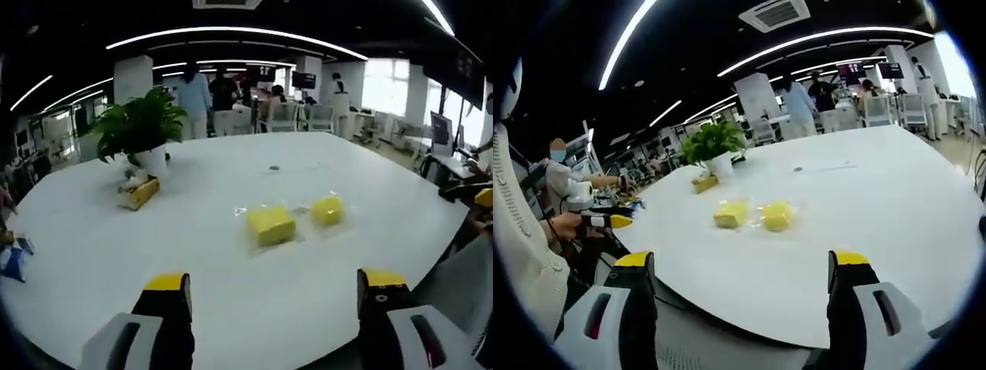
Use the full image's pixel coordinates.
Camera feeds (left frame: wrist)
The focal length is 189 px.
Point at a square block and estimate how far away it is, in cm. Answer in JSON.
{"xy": [271, 225], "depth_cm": 37.4}
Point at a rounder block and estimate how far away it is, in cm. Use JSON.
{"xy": [328, 209], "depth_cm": 44.3}
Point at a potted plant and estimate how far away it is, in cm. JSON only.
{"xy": [142, 131], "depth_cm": 46.4}
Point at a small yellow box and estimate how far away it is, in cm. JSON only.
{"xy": [139, 192], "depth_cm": 44.2}
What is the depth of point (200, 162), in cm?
76.7
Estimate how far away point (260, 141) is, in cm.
109.1
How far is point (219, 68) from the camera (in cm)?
250.4
